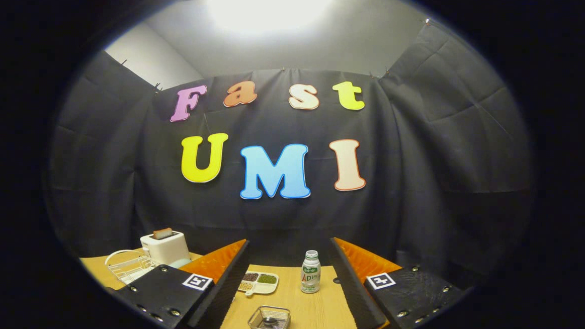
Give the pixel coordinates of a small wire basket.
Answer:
(269, 323)

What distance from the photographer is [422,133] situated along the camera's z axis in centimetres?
61.0

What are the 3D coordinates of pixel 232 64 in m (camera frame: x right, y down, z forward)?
(-0.799, -1.581, 1.720)

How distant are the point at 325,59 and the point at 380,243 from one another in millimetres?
2129

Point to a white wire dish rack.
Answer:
[128, 266]

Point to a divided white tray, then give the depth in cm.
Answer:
(259, 282), 43.0 cm

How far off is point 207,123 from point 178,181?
412 millimetres

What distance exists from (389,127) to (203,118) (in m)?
1.076

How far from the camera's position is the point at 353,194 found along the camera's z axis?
76.0 cm

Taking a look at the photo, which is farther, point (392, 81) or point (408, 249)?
point (392, 81)

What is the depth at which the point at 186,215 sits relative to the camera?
717 mm

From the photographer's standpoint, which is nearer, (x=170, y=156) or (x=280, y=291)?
(x=280, y=291)

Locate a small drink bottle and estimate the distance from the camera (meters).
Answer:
[311,272], 0.374 meters

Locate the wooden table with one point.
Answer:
(328,316)

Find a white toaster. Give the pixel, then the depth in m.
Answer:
[165, 246], 0.406 m

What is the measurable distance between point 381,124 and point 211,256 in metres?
0.992

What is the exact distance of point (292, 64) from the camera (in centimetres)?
170.4

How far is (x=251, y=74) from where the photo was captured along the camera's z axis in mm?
935

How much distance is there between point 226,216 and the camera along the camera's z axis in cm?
73.3

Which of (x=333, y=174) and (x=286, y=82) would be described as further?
(x=286, y=82)

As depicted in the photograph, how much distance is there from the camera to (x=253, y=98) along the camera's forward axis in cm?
87.9

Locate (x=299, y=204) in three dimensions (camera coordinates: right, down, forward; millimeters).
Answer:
(31, 219, 757)

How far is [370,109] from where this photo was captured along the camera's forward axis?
0.861 m
